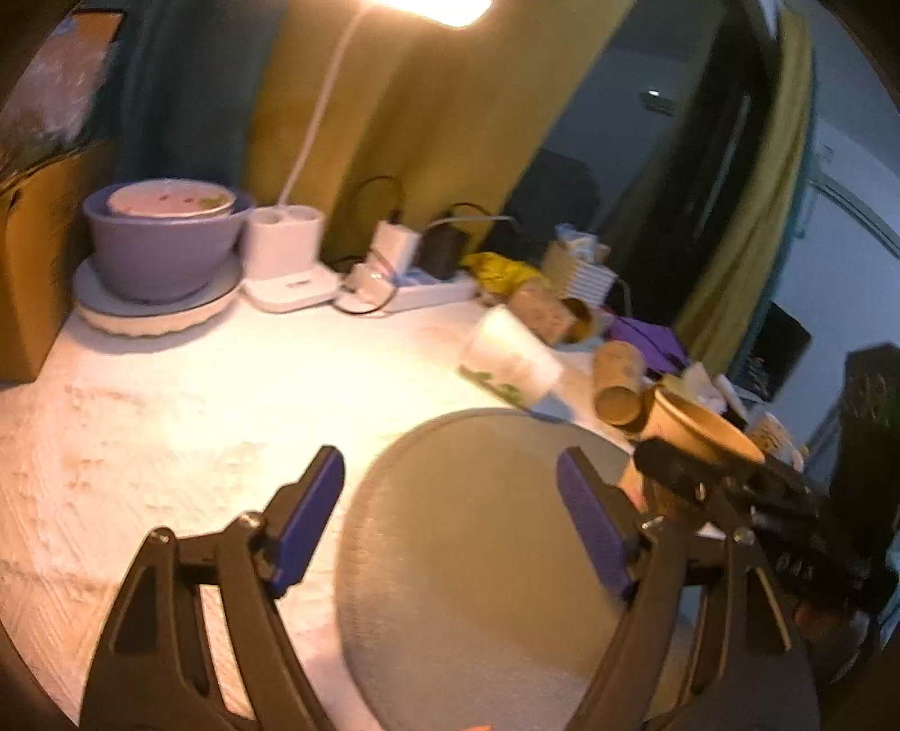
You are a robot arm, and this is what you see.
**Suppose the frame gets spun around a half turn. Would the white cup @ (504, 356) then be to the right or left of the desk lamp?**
left

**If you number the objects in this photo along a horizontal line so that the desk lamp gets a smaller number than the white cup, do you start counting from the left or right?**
left

